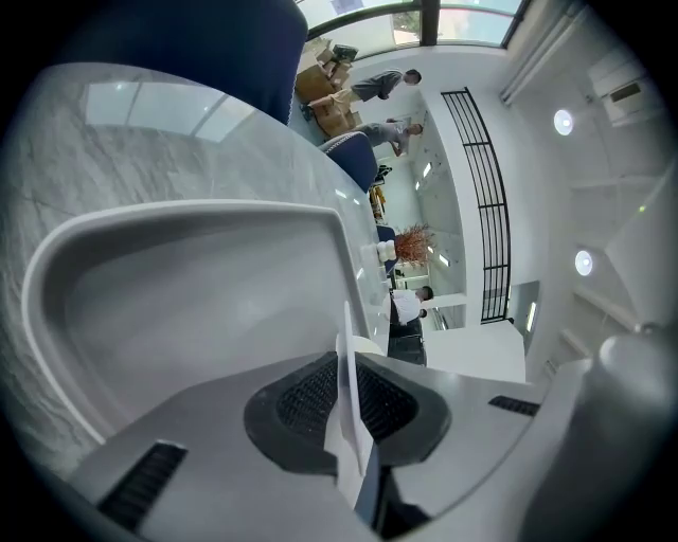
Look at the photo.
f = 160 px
**Distance of the spot at (366, 276) relative to the spot at (460, 219)?
(A) 7.816 metres
(B) 3.850 metres
(C) 0.934 metres
(D) 1.896 metres**
(B) 3.850 metres

**The spot at (295, 296) to the spot at (484, 325), how far?
(A) 4.662 metres
(B) 7.394 metres
(C) 11.728 metres
(D) 2.939 metres**
(A) 4.662 metres

**Seen from the camera, which is farther off, the spot at (278, 132) or the spot at (242, 293)?
(A) the spot at (242, 293)
(B) the spot at (278, 132)**
(B) the spot at (278, 132)

**does the spot at (295, 296) sit further than 0.06 metres away from the lens
(A) Yes
(B) No**
(A) Yes

